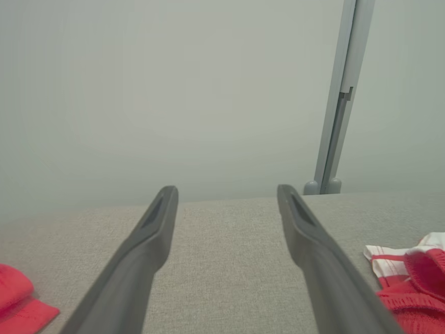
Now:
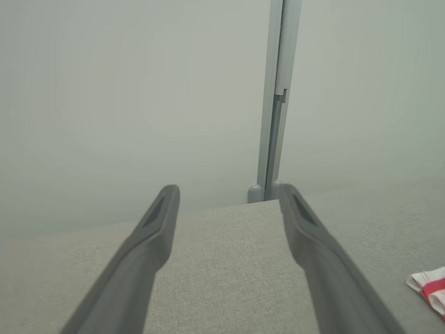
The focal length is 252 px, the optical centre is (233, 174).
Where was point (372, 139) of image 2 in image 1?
[441, 142]
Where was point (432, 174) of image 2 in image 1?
out of view
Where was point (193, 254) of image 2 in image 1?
[267, 230]
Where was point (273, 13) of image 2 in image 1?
[345, 12]
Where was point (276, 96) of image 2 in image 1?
[341, 93]
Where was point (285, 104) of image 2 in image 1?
[350, 102]
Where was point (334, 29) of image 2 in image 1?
[407, 27]
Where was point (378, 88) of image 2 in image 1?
out of view
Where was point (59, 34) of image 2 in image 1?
[152, 36]
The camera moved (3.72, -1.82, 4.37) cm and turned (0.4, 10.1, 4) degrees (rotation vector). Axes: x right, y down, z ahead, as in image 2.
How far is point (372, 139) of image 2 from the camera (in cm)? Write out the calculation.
Same point in image 1: (441, 142)
Lens distortion: too large to triangulate
Estimated depth: about 77.5 cm
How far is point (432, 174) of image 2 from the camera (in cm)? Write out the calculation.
Same point in image 1: out of view, so can't triangulate
Estimated depth: about 93.3 cm
